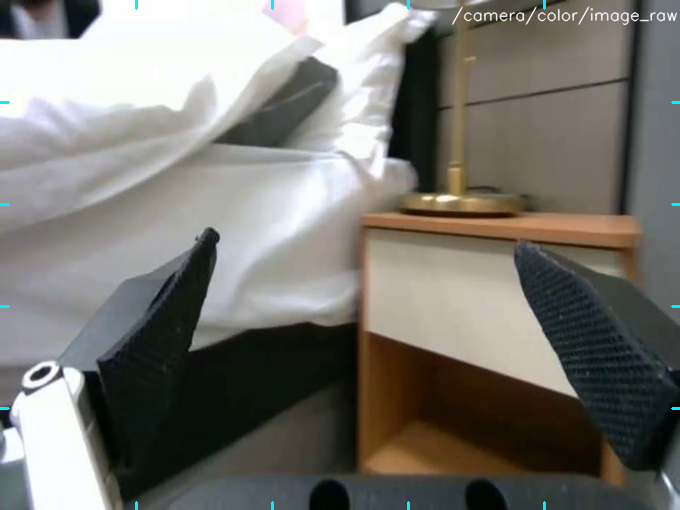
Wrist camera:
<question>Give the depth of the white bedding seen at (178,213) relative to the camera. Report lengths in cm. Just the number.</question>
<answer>40.2</answer>
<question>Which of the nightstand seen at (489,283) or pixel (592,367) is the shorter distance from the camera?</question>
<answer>pixel (592,367)</answer>
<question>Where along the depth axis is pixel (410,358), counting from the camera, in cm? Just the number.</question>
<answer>76.1</answer>
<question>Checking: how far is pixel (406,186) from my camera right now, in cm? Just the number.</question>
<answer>75.0</answer>
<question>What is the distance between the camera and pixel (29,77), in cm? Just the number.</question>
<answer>27.0</answer>
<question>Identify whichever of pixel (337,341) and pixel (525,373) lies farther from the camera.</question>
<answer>pixel (337,341)</answer>
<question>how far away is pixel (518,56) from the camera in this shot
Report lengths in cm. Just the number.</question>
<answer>68.4</answer>
